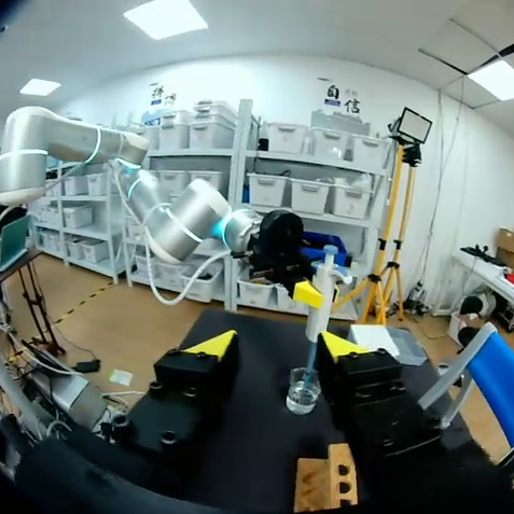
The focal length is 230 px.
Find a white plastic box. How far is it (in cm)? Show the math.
Location: (309, 194)
Opposite edges: (292, 194), (326, 199)
Size in pixels = sqrt((326 - 292)^2 + (199 - 194)^2) = 34 px
Real size: about 24.7 cm
Distance = focal length * real size / size in pixels = 230 * 24.7 / 34 = 167.1 cm
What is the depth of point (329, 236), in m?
2.190
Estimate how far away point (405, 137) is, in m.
1.277
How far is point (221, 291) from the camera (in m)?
1.981
